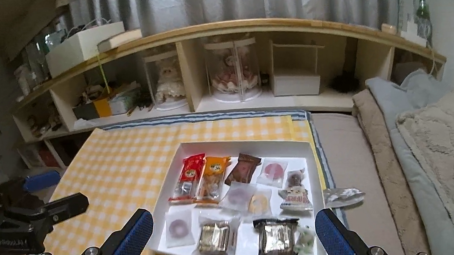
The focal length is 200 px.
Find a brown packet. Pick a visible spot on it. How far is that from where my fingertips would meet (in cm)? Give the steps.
Where the fingertips would meet: pixel (234, 207), depth: about 12.9 cm
Brown packet: pixel (241, 169), depth: about 42.7 cm
Forward = object depth - fingertip depth = 42.7 - 12.9 = 29.8 cm
Right of the fingertips: about 1.7 cm
Down from the fingertips: about -0.2 cm
Straight-line distance = sqrt(forward^2 + right^2 + down^2) = sqrt(29.8^2 + 1.7^2 + (-0.2)^2) = 29.8 cm
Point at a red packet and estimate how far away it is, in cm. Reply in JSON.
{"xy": [189, 175], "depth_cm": 41.4}
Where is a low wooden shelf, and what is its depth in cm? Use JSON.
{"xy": [237, 31], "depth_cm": 45.2}
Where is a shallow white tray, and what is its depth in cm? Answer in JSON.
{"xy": [241, 144], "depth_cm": 44.6}
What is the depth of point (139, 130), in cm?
58.0
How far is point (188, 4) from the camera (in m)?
0.63
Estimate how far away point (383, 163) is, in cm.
37.5
